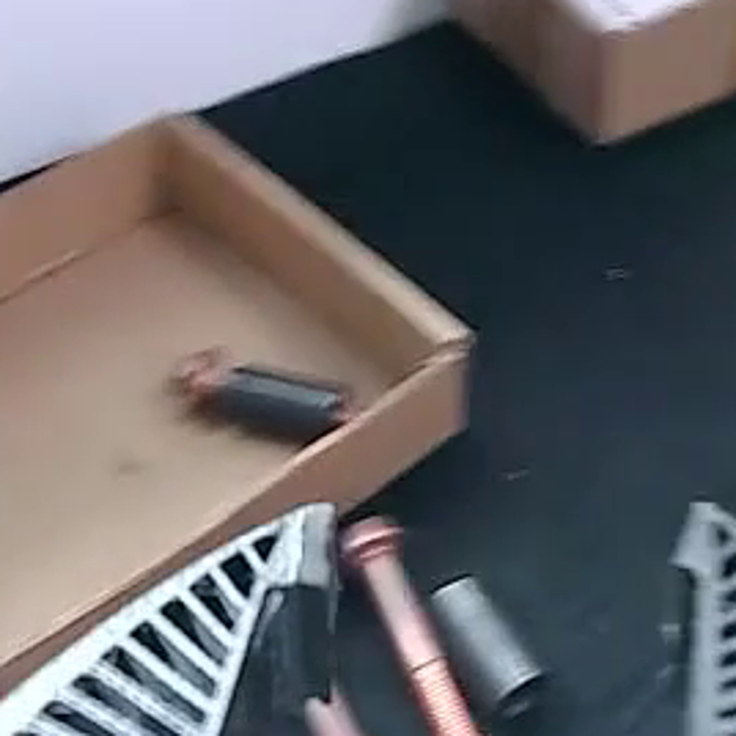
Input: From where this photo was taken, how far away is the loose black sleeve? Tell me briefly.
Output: Looks like 31.8 centimeters.
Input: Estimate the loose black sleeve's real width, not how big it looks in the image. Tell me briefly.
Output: Around 1.8 centimeters, I'd say.
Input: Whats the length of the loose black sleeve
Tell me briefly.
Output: Roughly 3.8 centimeters at its longest.
